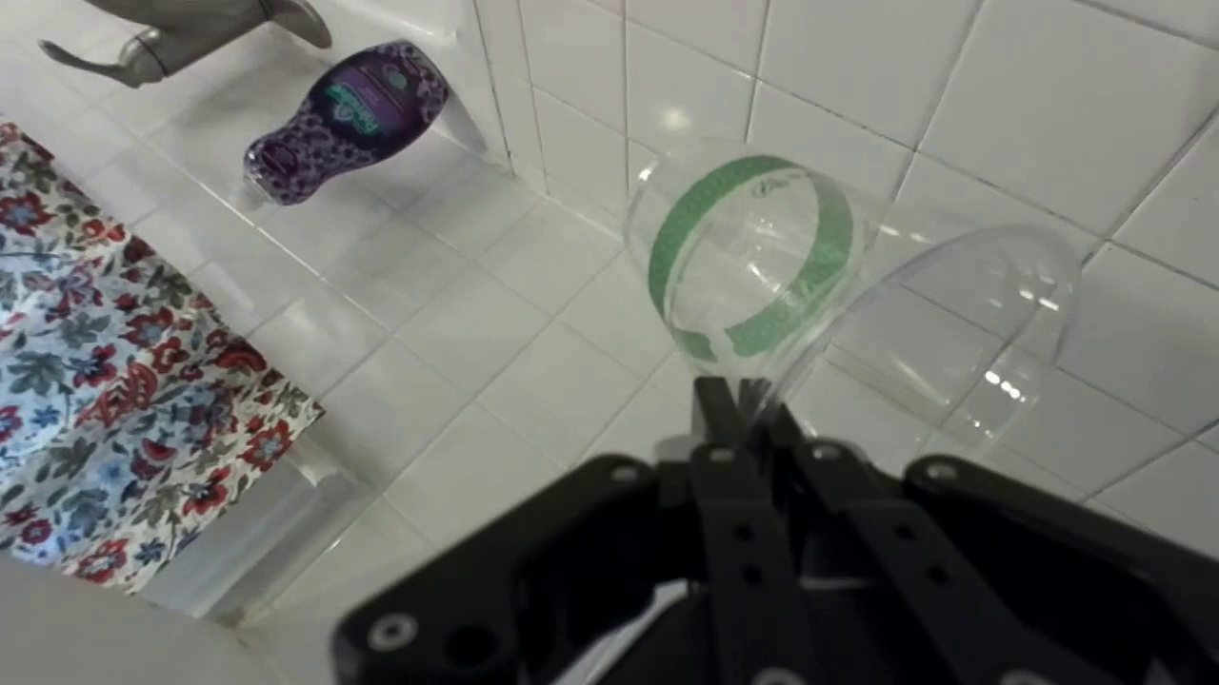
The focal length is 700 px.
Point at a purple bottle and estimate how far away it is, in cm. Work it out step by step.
Pixel: (352, 119)
Edge pixels: (249, 186), (433, 65)
Size in the image = √((433 - 249)² + (186 - 65)²) = 220 px
Physical size ≈ 22.3 cm
Distance = focal length · physical size / size in the image = 700 · 22.3 / 220 = 71.0 cm
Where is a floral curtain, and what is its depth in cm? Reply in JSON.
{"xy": [123, 400], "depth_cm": 56.9}
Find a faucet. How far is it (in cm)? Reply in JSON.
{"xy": [187, 46], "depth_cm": 85.7}
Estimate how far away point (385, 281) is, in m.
0.725
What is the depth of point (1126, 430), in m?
0.482
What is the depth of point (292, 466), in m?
0.579
